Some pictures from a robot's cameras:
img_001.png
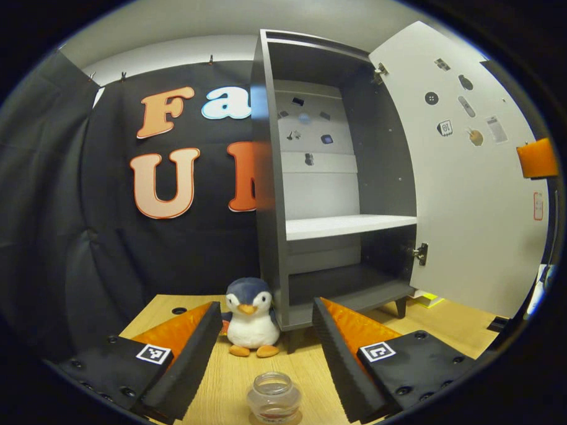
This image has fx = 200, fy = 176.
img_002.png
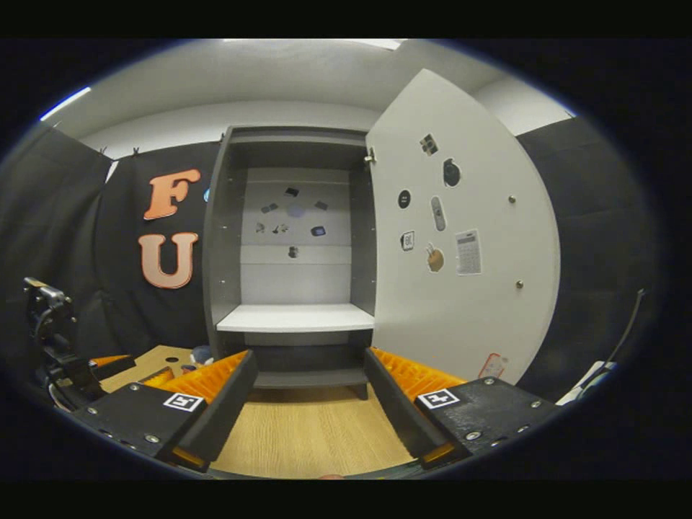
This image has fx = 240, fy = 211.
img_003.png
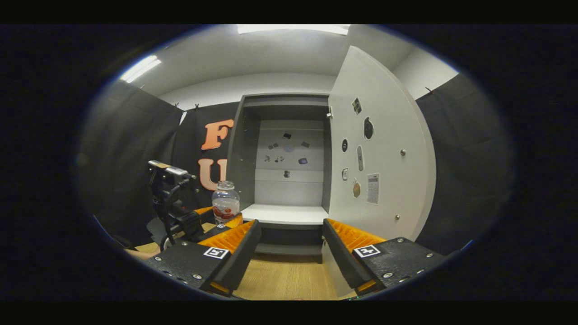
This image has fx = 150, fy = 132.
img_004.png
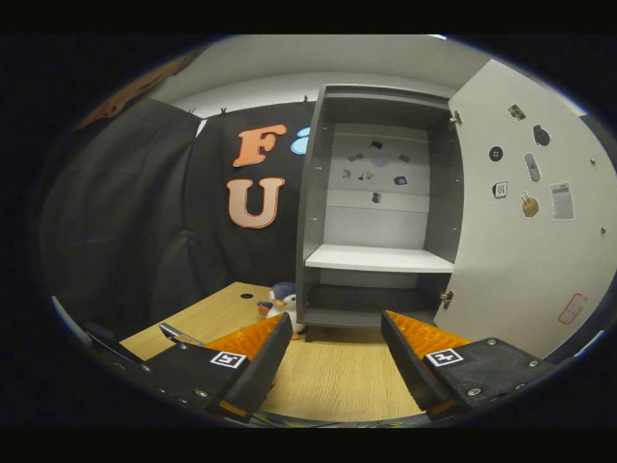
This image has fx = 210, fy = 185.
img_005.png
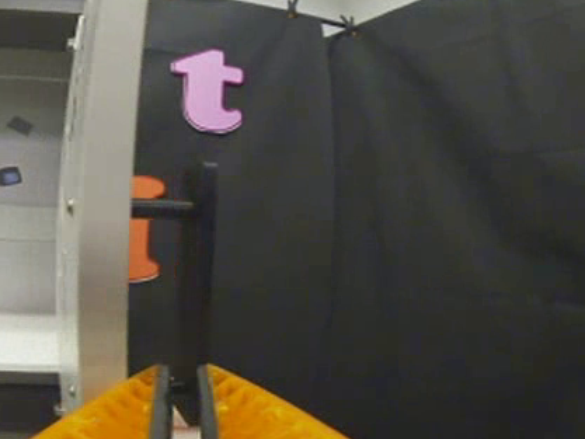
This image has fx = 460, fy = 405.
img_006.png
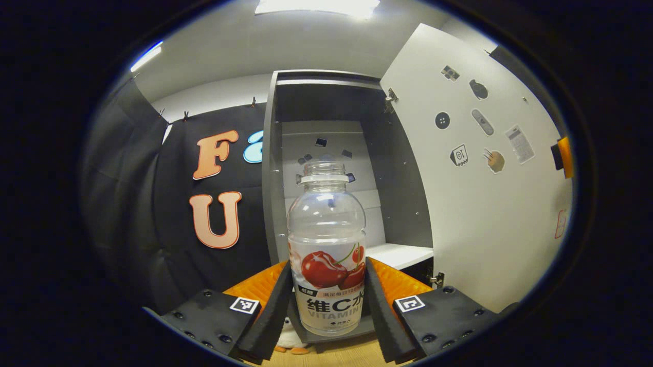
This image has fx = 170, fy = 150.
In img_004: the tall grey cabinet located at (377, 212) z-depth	422 mm
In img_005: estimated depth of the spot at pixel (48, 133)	419 mm
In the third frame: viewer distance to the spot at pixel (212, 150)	699 mm
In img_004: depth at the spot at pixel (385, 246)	426 mm
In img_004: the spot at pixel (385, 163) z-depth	410 mm
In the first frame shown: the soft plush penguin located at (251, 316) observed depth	389 mm
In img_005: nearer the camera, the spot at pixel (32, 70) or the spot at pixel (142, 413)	the spot at pixel (142, 413)
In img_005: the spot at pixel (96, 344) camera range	122 mm
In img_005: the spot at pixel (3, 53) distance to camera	384 mm
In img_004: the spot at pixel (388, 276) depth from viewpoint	443 mm
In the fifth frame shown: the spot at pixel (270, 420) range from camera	104 mm
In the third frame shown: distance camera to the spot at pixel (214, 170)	695 mm
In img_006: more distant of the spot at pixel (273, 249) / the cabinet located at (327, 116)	the cabinet located at (327, 116)
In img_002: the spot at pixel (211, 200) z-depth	243 mm
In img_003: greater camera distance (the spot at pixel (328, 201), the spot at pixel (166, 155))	the spot at pixel (166, 155)
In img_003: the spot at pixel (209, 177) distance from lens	693 mm
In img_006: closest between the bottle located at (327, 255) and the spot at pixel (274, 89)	the bottle located at (327, 255)
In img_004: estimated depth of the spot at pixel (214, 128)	720 mm
